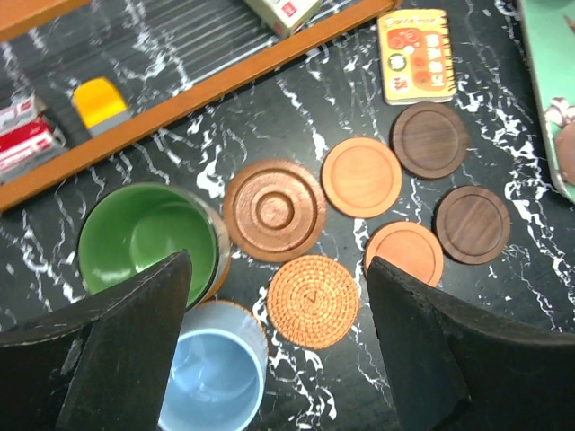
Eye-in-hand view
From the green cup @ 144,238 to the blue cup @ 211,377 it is 0.156 metres.
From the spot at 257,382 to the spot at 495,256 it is 0.295 metres.
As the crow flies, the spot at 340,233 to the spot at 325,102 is 0.147 metres.
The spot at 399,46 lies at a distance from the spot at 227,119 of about 0.211 metres.
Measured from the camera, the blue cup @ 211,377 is 0.354 metres away.
